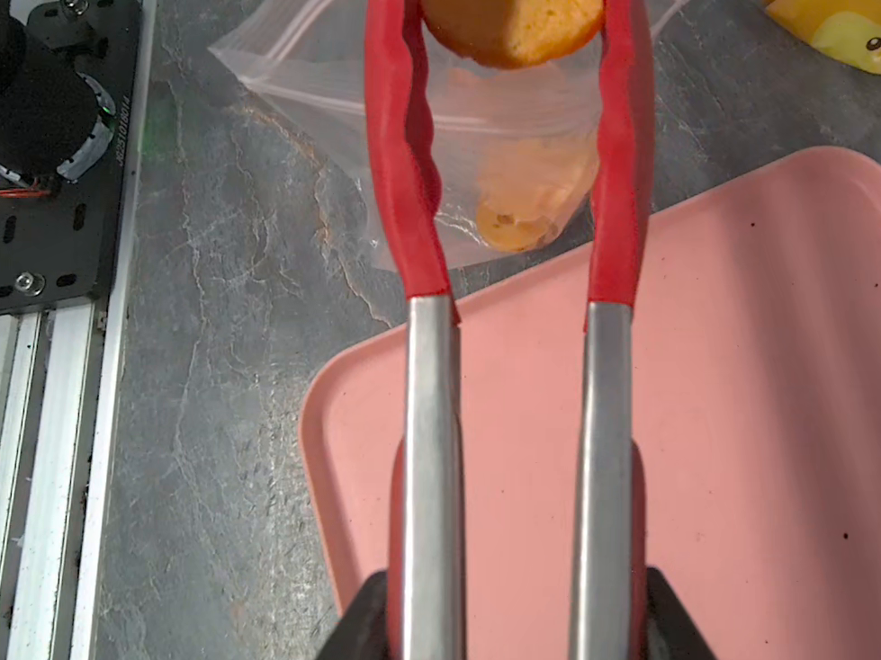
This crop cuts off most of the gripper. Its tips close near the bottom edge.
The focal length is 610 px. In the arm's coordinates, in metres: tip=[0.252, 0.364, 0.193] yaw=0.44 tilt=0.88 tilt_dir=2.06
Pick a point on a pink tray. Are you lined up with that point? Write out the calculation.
Pink tray: at (837, 404)
Going straight down, the gripper lands at: (543, 582)
Gap right in the image: about 0.132 m
Gap up in the image: about 0.069 m
Image right, in the arm's axes = (cos(yaw), sin(yaw)) = (cos(0.44), sin(0.44)) = (0.905, 0.426)
Image up, in the arm's axes = (-sin(yaw), cos(yaw)) = (-0.426, 0.905)
Move = gap right * image right + gap up * image up = 0.132 * (0.905, 0.426) + 0.069 * (-0.426, 0.905) = (0.090, 0.119) m
Target = tip + move = (0.252, 0.364) + (0.090, 0.119) = (0.342, 0.483) m
Length of the move = sqrt(0.090^2 + 0.119^2) = 0.149 m
Lined up (within 0.02 m)? 0.149 >= 0.02, so no
